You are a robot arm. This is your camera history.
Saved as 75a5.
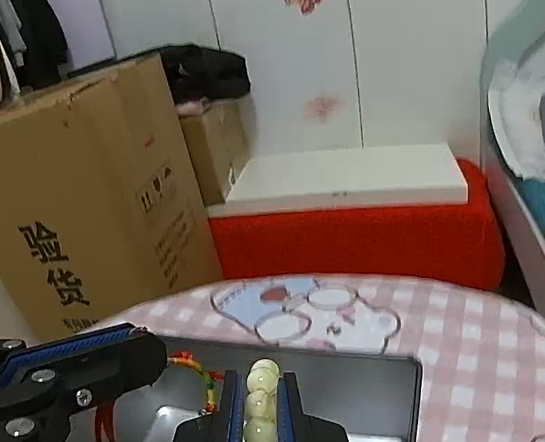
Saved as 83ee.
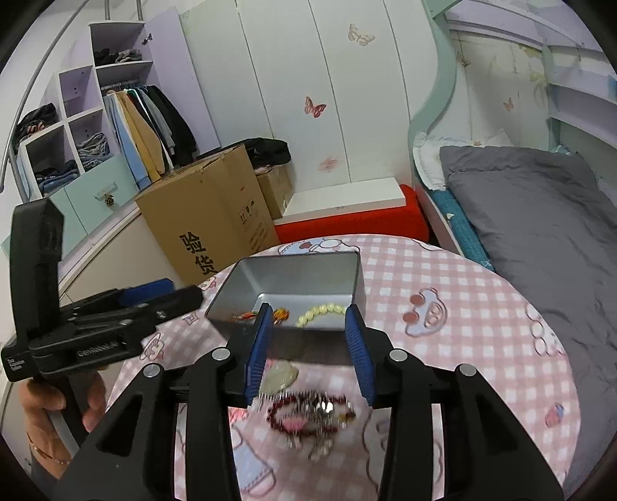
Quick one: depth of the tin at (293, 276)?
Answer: Around 278 millimeters.
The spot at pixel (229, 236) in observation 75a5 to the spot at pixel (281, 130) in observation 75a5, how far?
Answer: Around 412 millimeters.
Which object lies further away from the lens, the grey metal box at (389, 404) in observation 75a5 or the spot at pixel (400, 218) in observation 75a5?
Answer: The spot at pixel (400, 218) in observation 75a5.
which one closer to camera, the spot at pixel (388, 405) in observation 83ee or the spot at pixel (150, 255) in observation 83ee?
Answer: The spot at pixel (388, 405) in observation 83ee.
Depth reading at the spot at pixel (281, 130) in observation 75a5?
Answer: Around 1364 millimeters.
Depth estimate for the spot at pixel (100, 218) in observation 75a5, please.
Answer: Around 762 millimeters.
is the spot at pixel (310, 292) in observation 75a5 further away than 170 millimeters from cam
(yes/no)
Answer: Yes.
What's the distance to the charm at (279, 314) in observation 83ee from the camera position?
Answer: Around 275 millimeters.
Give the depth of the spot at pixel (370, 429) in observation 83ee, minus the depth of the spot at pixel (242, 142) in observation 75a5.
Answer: -1191 millimeters.
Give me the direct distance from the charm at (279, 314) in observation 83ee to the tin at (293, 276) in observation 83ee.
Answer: Around 49 millimeters.
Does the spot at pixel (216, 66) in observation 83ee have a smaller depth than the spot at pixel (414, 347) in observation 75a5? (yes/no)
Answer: No.
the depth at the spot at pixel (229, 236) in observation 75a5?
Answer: Around 1151 millimeters.
